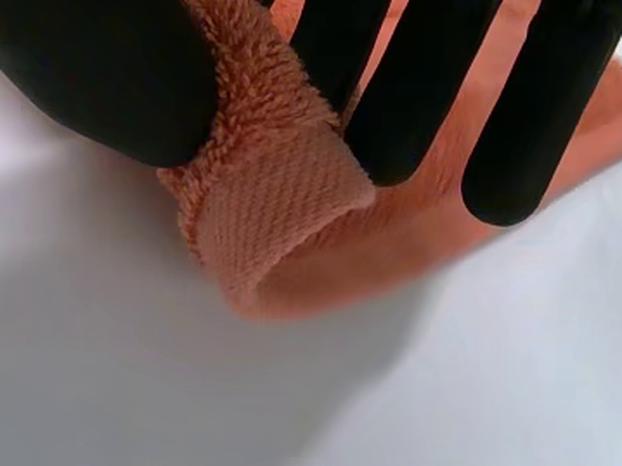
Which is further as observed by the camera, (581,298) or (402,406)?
(581,298)

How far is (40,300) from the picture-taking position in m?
0.129

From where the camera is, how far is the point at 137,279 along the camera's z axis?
142 mm

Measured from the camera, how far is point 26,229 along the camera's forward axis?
136mm

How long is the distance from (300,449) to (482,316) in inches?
2.87

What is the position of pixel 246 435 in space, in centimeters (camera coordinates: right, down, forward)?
(-1.3, 4.0, 13.5)

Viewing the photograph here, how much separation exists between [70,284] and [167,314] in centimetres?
2.0

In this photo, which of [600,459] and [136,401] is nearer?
[136,401]

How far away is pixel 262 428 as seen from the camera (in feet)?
0.451

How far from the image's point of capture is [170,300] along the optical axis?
14.3 cm

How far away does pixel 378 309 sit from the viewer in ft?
0.561

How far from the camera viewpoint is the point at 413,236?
187 mm

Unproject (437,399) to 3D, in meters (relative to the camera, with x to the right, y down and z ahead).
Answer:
(0.030, 0.039, 0.165)

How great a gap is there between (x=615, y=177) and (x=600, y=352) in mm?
99

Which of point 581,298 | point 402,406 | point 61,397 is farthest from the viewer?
point 581,298

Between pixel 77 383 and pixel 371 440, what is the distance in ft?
0.207

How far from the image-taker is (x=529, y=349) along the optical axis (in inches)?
7.51
